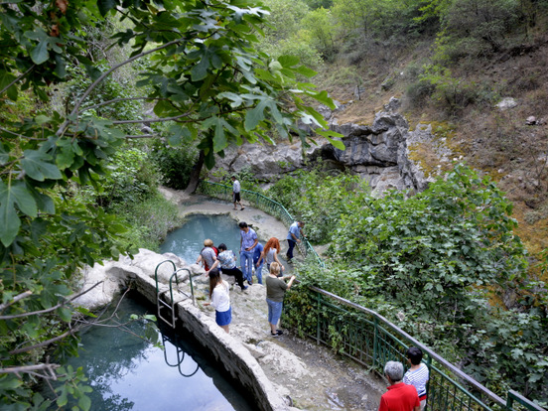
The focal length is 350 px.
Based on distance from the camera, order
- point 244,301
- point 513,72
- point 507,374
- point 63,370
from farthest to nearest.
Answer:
point 513,72 → point 244,301 → point 507,374 → point 63,370

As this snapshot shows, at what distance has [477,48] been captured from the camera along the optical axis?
13.9 m

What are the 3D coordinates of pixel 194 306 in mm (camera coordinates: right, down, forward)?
(-1616, 2044, 7167)

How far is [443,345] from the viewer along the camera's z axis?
509 cm

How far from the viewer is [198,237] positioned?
13.8m

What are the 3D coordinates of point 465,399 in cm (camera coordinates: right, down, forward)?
(227, 230, 410)

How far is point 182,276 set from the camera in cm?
878

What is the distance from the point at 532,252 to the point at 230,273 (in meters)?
6.72

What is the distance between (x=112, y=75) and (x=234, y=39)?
13.2 metres

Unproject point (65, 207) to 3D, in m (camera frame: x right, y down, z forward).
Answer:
(-1.91, 0.02, 3.28)

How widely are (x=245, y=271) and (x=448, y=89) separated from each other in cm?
1072

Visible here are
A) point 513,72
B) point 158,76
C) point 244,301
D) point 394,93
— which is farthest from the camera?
point 394,93

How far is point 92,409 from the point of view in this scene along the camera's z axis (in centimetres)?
581

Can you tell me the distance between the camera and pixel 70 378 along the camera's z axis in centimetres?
214

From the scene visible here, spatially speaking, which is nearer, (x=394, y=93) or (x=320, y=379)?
(x=320, y=379)

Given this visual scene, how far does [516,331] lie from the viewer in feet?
16.3

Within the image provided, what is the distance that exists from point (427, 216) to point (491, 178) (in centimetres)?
559

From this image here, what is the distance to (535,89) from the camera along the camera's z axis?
11.5 meters

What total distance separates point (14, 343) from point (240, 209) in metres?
12.0

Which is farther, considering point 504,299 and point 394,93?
point 394,93

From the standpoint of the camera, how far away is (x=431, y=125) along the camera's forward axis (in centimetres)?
1381

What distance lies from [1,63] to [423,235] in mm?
6055
